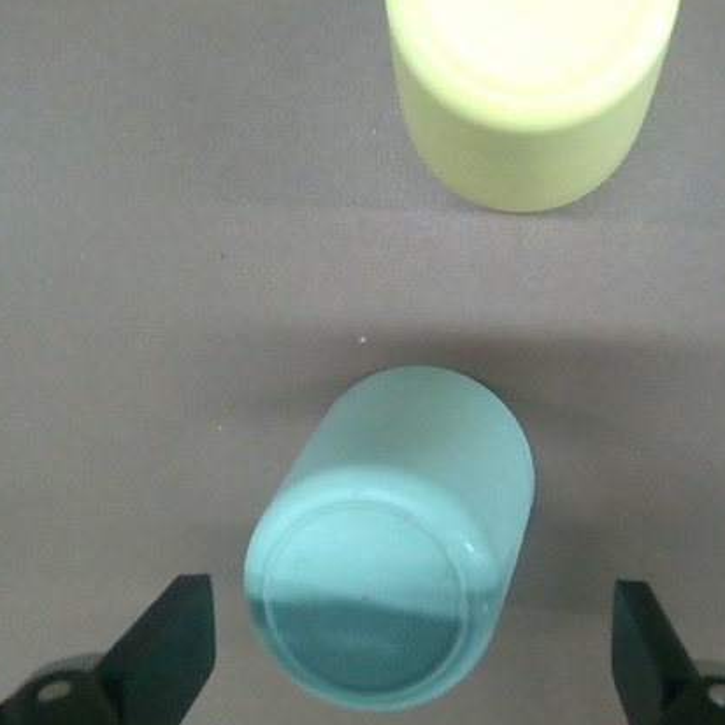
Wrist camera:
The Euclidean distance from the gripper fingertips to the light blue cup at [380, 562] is 2.9 cm.
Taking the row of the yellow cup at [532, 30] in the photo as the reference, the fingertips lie below it.
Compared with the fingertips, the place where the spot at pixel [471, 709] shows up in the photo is lower.
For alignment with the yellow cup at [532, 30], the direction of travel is right.
